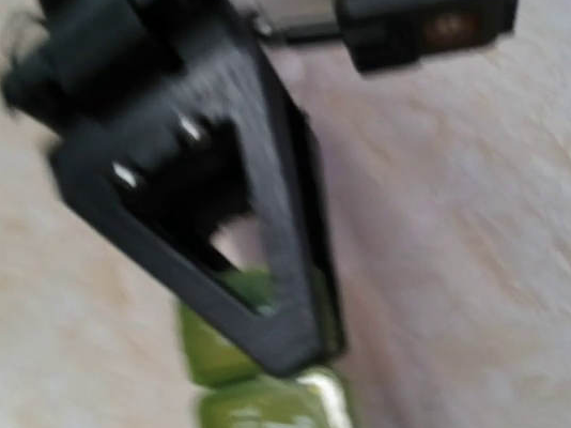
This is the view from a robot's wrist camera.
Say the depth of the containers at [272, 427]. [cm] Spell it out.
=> thirteen centimetres
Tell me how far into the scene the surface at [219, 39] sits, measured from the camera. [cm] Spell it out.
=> thirteen centimetres
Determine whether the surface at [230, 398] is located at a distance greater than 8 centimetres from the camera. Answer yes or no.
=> yes
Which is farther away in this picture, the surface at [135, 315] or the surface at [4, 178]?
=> the surface at [4, 178]
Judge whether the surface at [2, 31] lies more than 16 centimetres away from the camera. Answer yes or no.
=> yes
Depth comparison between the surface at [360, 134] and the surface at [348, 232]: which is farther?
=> the surface at [360, 134]
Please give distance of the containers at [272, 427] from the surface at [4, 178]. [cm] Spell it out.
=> twenty-four centimetres
